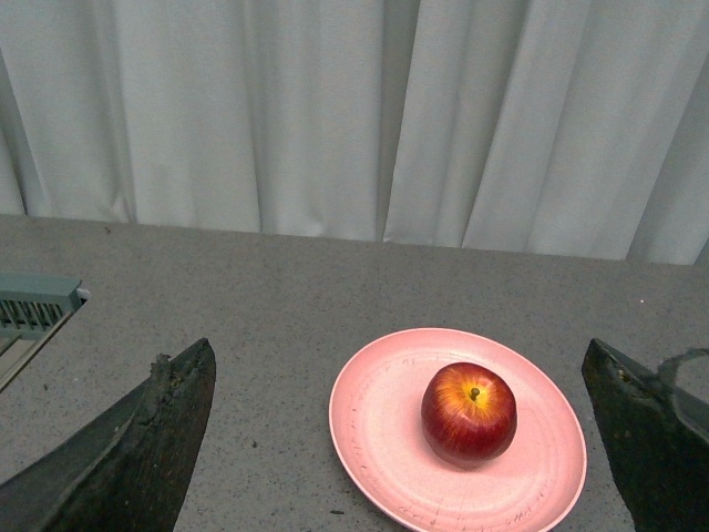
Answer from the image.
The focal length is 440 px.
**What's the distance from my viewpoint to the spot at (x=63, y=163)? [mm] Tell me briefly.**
The spot at (x=63, y=163) lies at roughly 676 millimeters from the camera.

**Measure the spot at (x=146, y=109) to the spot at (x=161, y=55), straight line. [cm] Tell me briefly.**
The straight-line distance between the spot at (x=146, y=109) and the spot at (x=161, y=55) is 7.8 centimeters.

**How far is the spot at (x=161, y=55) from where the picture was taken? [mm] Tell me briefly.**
The distance from the camera to the spot at (x=161, y=55) is 582 millimeters.

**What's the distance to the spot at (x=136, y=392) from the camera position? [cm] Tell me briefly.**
The spot at (x=136, y=392) appears at a camera distance of 7.8 centimeters.

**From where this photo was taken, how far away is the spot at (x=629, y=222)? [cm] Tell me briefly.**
The spot at (x=629, y=222) is at a depth of 67.4 centimeters.

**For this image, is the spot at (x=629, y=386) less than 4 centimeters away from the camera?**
no

